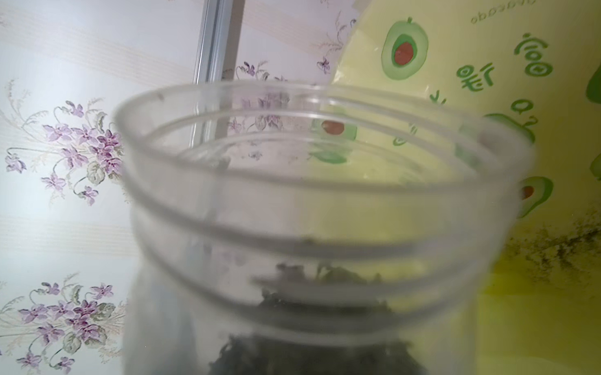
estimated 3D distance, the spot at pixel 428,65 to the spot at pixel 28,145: 17 in.
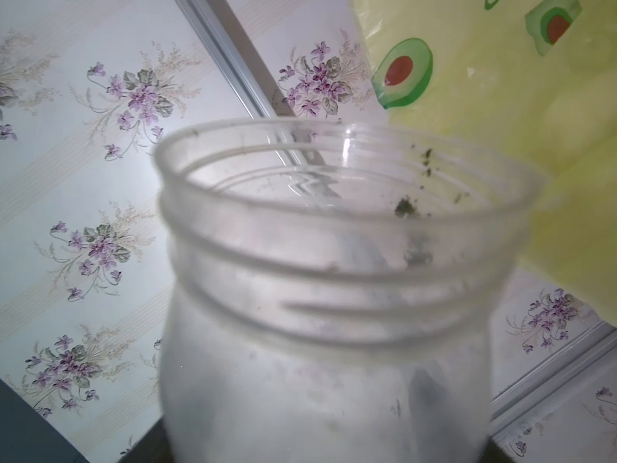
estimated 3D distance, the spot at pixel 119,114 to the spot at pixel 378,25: 14 in.
